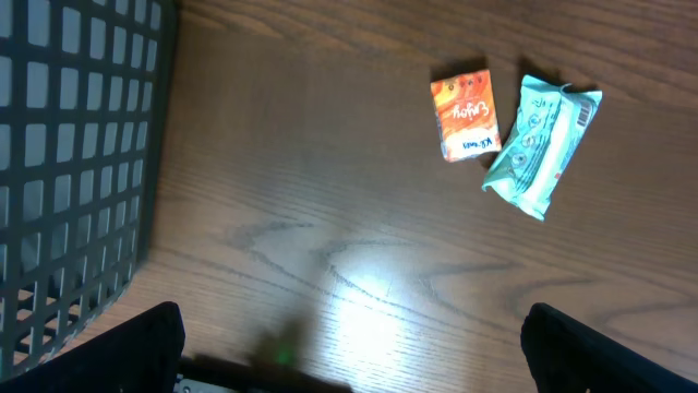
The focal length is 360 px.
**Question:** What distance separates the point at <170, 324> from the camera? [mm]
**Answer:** 90 mm

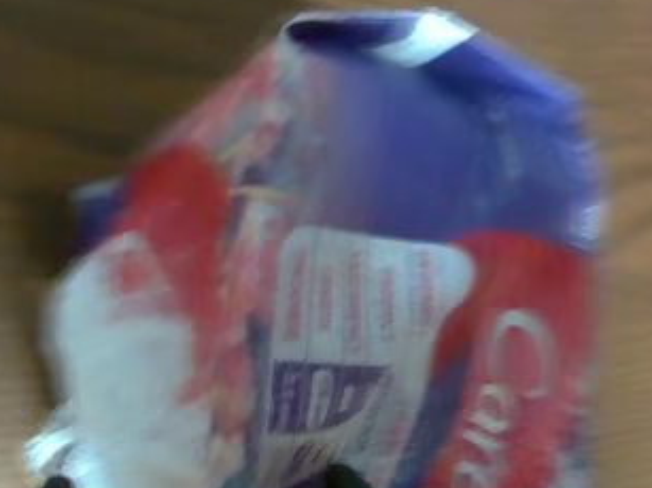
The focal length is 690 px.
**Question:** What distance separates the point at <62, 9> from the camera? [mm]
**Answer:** 185 mm

